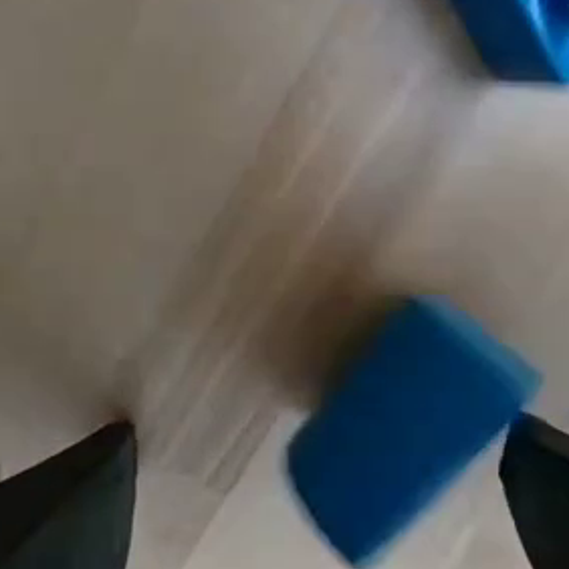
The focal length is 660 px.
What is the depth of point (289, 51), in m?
0.084
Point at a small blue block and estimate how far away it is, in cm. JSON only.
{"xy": [438, 386], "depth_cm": 8.8}
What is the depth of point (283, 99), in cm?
8.6
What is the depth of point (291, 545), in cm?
11.4
